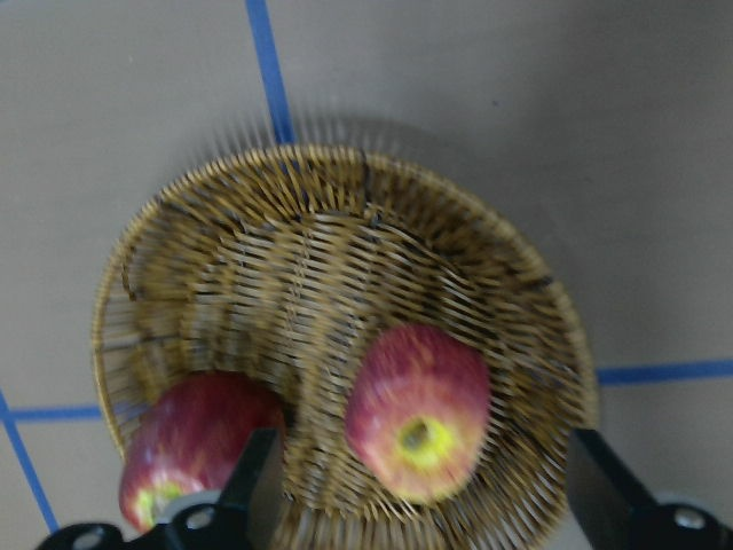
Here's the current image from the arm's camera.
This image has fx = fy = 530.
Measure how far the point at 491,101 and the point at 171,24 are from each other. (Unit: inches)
Roughly 5.8 in.
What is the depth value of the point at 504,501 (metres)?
Roughly 0.271 m.
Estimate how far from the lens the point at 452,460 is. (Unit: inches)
Roughly 9.1 in.
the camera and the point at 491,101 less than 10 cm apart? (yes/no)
No.
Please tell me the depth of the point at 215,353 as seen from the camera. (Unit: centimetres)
Roughly 29.3 cm.
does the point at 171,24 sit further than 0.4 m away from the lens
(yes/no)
No.
